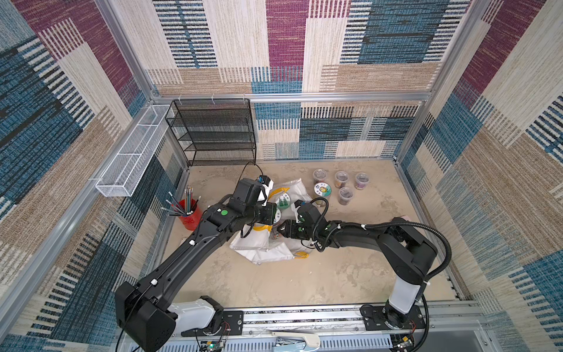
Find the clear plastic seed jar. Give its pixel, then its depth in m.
(320, 174), 1.101 m
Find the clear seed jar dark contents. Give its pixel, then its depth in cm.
(361, 179), 107.6 cm
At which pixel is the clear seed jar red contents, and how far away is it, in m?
(341, 176), 1.086 m
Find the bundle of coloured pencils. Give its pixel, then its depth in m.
(188, 190), 0.909 m
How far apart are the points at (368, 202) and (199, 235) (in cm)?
81.5
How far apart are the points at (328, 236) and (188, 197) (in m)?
0.602
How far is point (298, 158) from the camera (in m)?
1.262
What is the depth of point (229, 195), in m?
0.584
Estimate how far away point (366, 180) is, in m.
1.066
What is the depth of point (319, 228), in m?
0.719
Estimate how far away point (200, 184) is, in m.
1.138
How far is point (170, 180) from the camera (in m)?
1.116
